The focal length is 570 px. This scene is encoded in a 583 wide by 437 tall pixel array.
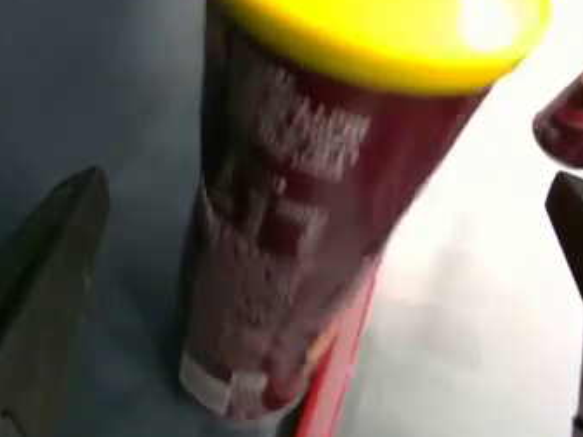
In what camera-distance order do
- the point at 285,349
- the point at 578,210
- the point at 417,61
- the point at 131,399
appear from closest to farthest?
the point at 417,61, the point at 578,210, the point at 285,349, the point at 131,399

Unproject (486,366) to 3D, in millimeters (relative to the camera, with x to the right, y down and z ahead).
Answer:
(440, 338, 1285)

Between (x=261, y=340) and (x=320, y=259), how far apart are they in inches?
2.00

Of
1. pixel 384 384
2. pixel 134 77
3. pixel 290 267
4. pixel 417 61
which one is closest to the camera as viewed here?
pixel 417 61

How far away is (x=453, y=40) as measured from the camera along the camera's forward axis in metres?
0.095

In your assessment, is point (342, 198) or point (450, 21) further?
point (342, 198)

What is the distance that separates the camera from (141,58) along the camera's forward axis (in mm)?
379

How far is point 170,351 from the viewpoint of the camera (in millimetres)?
263

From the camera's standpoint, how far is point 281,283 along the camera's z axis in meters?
0.156

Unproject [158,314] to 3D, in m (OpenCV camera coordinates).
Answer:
(-0.064, 0.047, 0.272)

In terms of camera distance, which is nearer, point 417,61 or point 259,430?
point 417,61

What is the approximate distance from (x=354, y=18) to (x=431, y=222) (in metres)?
1.483

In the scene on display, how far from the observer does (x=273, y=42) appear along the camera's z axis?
0.314 ft

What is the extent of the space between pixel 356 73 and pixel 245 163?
3.9 cm

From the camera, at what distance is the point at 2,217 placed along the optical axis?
0.289m

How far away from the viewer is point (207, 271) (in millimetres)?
167

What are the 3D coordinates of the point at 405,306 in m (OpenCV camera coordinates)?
(0.278, 0.219, 1.403)

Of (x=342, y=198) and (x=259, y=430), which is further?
(x=259, y=430)

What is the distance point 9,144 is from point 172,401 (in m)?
0.176

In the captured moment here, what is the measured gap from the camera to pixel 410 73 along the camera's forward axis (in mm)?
94

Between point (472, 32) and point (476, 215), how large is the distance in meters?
1.541

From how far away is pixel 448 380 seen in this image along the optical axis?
1.279 metres

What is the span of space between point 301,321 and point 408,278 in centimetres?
130.7
